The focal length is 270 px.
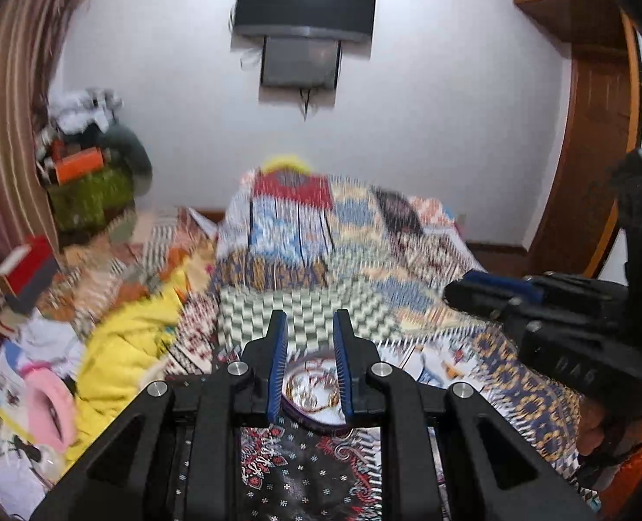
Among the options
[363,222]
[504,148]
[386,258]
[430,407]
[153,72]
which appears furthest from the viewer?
[504,148]

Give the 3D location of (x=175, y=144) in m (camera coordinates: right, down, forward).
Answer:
(-0.853, -0.678, 1.300)

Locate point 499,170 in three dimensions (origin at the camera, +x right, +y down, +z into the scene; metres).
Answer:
(1.313, -0.642, 1.554)

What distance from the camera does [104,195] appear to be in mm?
1053

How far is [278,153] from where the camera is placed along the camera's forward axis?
142.6cm

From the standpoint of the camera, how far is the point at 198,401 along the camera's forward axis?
0.066 metres

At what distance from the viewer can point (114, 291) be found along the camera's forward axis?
565 millimetres

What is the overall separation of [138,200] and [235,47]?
1143mm

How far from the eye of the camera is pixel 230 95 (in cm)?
119.7

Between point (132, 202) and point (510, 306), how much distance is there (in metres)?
1.904

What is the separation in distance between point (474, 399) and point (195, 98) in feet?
5.337

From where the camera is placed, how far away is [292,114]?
130.2 centimetres

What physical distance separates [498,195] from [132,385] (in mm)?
2243

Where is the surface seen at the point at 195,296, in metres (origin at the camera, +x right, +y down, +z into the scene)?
(-0.209, 0.062, 0.410)

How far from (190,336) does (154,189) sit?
1509 millimetres

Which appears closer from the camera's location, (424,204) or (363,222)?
(363,222)

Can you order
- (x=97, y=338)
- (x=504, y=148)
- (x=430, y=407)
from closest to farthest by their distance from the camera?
(x=430, y=407) → (x=97, y=338) → (x=504, y=148)

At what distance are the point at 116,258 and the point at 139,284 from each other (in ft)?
0.641

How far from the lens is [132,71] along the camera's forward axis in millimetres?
978

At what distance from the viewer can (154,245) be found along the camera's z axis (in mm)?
823

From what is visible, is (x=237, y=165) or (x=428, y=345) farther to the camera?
(x=237, y=165)

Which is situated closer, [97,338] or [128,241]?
[97,338]

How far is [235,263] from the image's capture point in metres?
0.536
